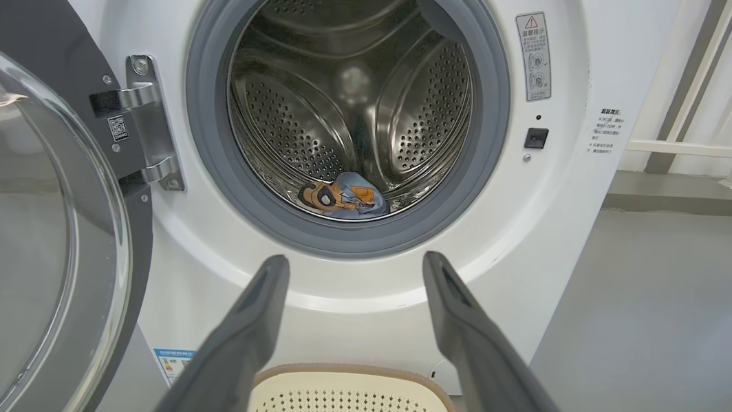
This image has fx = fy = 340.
**distance camera the drum at (353, 80)
A) 335 mm
B) 109 mm
C) 192 mm
D) 587 mm**
D

**distance camera the door at (8, 239)
A) 190 mm
B) 274 mm
C) 573 mm
D) 396 mm**
A

**distance camera the spot at pixel (315, 377)
A) 818 mm
B) 448 mm**
B

**distance camera the spot at pixel (411, 347)
A) 461 mm
B) 754 mm**
A

